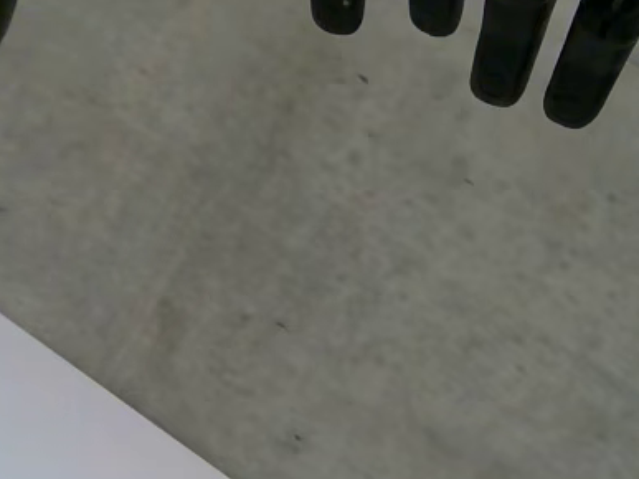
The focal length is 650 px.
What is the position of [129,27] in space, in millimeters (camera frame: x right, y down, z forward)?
(-205, -229, 706)

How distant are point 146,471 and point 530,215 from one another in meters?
0.442

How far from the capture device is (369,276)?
65.5 centimetres

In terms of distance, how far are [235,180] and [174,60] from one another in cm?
14.6

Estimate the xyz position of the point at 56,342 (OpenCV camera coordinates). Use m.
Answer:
(-0.294, 0.116, 0.718)

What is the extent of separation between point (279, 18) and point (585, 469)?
538 millimetres

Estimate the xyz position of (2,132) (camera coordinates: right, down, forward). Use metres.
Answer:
(-0.359, -0.121, 0.734)

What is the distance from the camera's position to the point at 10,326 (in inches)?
27.78

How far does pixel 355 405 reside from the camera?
65.6 centimetres

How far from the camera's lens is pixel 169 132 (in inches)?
27.42

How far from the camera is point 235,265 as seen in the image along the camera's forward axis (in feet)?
2.235

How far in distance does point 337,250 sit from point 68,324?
1.029 ft

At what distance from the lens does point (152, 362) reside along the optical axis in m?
0.697

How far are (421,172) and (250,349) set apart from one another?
0.252m

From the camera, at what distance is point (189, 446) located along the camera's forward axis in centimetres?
68.4

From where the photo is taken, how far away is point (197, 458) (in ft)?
2.209

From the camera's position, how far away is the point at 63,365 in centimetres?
69.0

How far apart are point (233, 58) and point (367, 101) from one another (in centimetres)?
14.9
